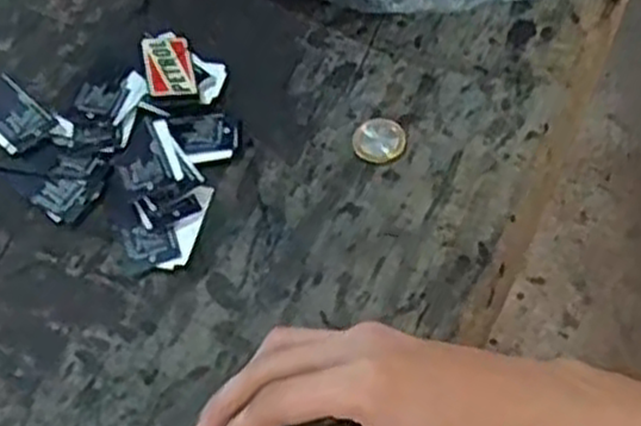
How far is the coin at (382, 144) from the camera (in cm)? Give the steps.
Edge pixels: (351, 141), (406, 141)
Physical size ≈ 3.1 cm
Size in the image = 406 − 351 = 55 px
Focal length ≈ 860 px
Depth = focal length × physical size / size in the image = 860 × 3.1 / 55 = 48.5 cm
